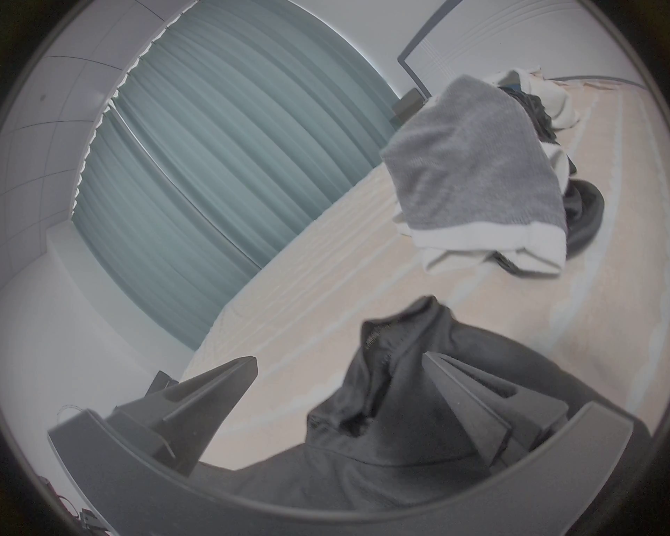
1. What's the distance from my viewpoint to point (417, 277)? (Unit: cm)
18.3 cm.
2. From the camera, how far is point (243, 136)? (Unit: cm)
102.9 cm.
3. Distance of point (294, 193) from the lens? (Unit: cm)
125.5 cm.
